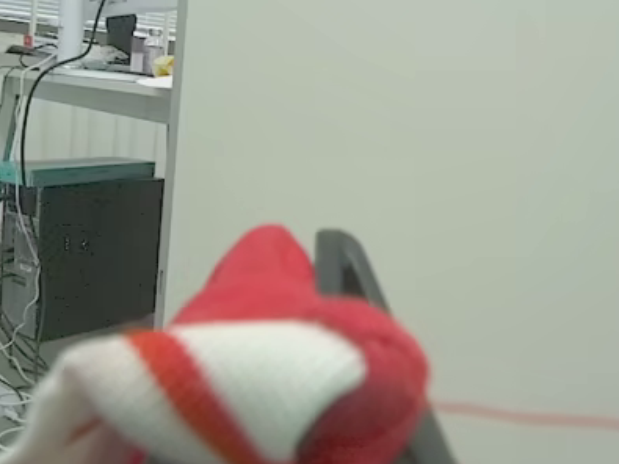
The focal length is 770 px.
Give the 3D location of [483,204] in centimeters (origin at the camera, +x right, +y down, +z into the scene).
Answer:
(16.3, -2.7, 72.0)

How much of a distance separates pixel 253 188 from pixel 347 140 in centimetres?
17.8

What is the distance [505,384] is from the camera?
704 mm

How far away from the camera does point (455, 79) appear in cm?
74.5

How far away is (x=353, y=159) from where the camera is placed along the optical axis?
848 millimetres

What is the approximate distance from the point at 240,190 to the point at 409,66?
12.34 inches

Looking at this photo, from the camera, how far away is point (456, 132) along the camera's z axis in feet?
2.445

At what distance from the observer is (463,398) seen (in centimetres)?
73.7

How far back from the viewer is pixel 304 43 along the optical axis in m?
0.912

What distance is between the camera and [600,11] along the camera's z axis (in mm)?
633

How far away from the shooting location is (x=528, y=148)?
2.243ft

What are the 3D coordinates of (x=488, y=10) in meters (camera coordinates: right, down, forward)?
(0.168, -0.211, 0.718)

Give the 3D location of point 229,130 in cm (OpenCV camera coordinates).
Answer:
(-10.8, -13.8, 102.4)

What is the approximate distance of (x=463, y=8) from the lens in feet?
2.430
